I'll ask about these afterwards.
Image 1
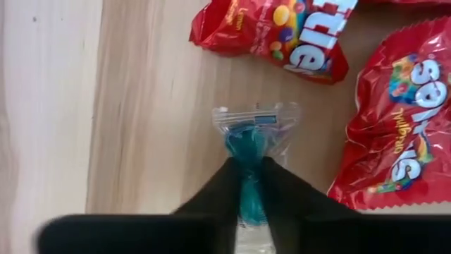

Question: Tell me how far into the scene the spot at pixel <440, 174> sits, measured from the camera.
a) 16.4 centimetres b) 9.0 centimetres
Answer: b

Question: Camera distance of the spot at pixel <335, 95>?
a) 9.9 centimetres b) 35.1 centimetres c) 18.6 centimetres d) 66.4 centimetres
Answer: a

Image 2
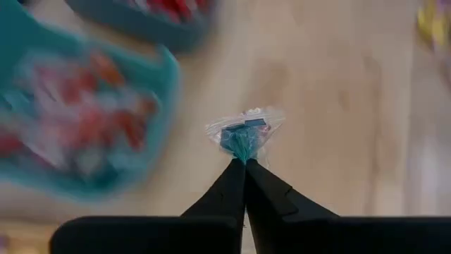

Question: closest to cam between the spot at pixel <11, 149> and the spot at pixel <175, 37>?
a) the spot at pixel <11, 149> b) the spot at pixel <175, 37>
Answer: a

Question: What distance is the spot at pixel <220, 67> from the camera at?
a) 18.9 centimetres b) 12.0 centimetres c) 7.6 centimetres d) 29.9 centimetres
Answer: d

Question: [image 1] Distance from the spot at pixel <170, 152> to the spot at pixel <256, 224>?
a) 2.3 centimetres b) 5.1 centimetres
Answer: b

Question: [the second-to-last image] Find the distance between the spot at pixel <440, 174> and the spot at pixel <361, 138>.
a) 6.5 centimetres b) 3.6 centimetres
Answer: b

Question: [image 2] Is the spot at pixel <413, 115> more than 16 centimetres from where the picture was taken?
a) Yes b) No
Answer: a

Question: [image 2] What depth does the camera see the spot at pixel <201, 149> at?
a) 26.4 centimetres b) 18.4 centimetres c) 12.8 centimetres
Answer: a

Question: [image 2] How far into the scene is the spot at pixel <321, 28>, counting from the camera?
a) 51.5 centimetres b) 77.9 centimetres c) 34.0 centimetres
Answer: c

